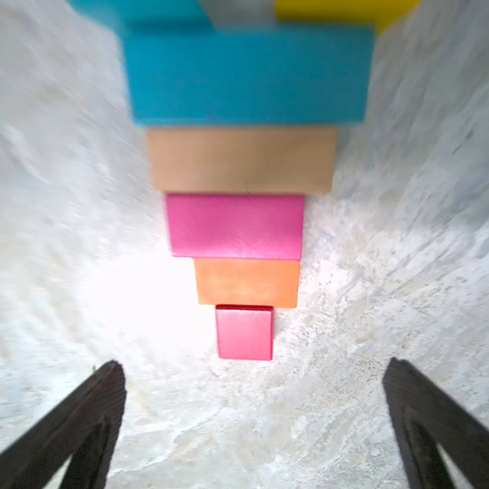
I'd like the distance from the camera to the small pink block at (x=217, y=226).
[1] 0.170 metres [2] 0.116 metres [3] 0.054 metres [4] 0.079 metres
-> [2]
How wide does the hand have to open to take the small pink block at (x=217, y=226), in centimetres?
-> 2.5 centimetres
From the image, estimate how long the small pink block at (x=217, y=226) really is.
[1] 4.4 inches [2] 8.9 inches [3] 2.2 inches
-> [3]
